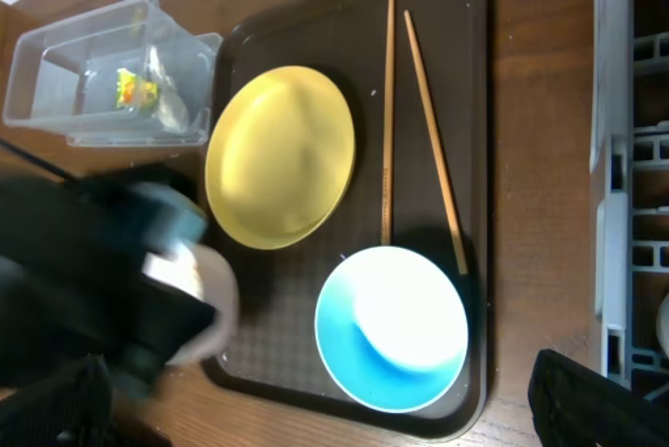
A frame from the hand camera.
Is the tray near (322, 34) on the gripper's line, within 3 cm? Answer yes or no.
no
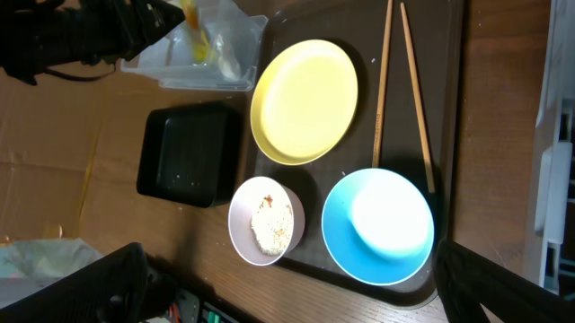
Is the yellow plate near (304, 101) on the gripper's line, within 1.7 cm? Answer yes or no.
no
